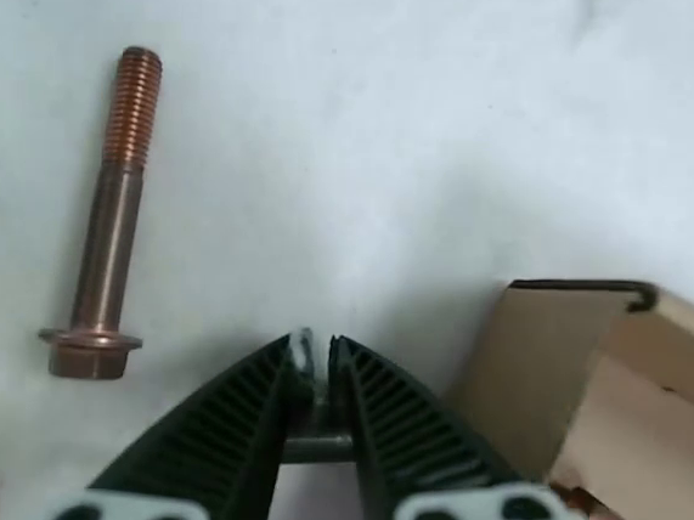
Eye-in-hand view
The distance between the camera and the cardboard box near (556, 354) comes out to 10.8 cm.
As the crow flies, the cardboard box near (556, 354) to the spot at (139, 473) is 7.8 cm.
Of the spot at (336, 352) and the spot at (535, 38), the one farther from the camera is the spot at (535, 38).
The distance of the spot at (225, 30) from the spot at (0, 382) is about 9.8 cm.
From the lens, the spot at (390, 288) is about 14.3 cm away.
